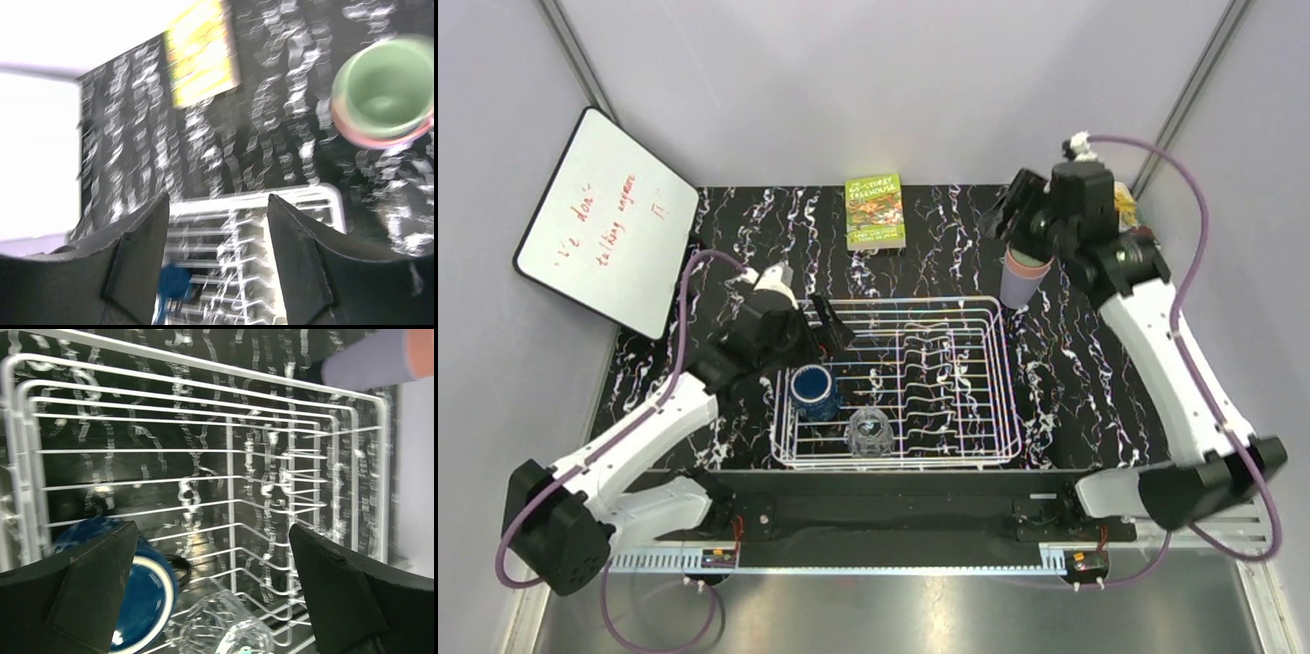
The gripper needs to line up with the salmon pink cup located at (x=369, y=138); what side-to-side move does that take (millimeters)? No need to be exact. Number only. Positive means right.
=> +147
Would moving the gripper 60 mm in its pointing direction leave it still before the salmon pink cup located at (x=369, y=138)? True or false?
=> true
